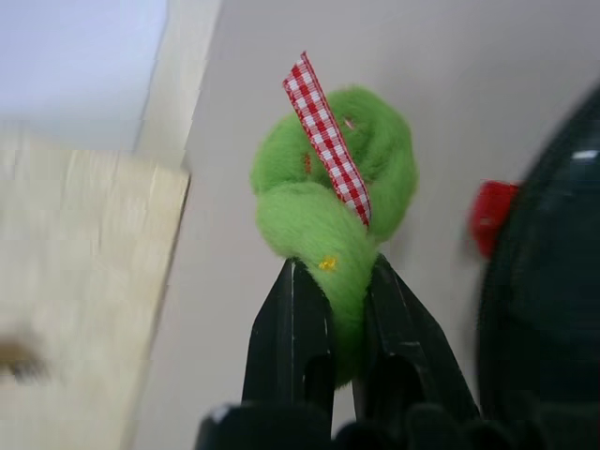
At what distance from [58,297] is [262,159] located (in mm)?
317

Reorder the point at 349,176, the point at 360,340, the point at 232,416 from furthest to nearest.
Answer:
the point at 349,176
the point at 360,340
the point at 232,416

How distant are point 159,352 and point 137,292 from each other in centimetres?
7.6

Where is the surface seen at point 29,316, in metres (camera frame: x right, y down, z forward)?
(-0.236, 0.078, 0.317)

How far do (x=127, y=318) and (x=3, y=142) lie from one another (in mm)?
186

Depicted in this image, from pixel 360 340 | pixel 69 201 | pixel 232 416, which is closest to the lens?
pixel 232 416

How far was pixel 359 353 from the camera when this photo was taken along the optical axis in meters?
0.07

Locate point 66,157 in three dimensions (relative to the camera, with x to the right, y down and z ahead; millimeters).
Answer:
(-205, -62, 320)

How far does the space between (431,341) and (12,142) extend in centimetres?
36.0

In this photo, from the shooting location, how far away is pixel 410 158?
0.338 ft

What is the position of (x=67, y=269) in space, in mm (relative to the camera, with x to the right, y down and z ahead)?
(-210, 38, 330)

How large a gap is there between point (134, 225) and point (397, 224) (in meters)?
0.32

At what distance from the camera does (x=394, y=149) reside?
3.97 inches

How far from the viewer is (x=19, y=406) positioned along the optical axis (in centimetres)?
32.0

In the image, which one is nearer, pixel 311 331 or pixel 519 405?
pixel 311 331

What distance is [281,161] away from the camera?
99 mm

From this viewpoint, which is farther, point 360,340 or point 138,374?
point 138,374

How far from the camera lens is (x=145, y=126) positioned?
585mm

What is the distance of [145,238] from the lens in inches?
14.37

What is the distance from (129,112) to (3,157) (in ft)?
1.00

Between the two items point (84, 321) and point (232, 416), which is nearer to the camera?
point (232, 416)

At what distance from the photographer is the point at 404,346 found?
2.50 inches

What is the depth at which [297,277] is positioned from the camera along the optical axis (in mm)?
74
